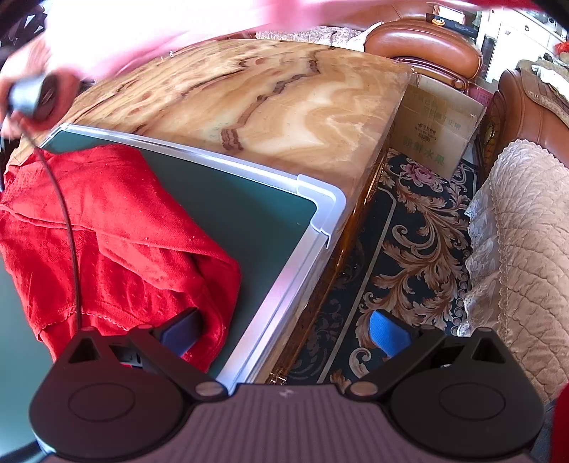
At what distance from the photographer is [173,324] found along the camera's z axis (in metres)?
0.10

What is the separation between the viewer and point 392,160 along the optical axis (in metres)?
0.99

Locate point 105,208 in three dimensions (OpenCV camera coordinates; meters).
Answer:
(-0.140, -0.029, 0.165)

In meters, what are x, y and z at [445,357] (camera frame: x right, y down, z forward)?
(0.056, 0.040, 0.077)

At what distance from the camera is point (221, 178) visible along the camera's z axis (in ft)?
0.74

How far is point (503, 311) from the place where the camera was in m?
0.37

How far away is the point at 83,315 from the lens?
0.14 meters

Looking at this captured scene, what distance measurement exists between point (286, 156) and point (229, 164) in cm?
6.2

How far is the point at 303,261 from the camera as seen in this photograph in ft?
0.57

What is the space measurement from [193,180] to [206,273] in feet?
0.37

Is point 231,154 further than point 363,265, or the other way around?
point 363,265

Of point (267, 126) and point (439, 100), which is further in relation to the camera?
point (439, 100)

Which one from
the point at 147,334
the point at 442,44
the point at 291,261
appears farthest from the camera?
the point at 442,44

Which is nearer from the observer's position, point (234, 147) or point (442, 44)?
point (234, 147)

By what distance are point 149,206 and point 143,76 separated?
23.08 inches

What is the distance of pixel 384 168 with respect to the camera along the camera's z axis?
37.59 inches

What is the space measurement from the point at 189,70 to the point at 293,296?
22.20 inches

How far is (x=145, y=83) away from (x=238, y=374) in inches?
24.20

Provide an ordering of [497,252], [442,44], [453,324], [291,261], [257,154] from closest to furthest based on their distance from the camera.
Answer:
1. [291,261]
2. [257,154]
3. [497,252]
4. [453,324]
5. [442,44]

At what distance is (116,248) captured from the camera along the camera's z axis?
15.7 centimetres

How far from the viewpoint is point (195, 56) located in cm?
54.1

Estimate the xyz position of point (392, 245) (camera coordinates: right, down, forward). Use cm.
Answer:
(31.5, -0.5, 76.2)

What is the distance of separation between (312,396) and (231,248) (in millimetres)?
140
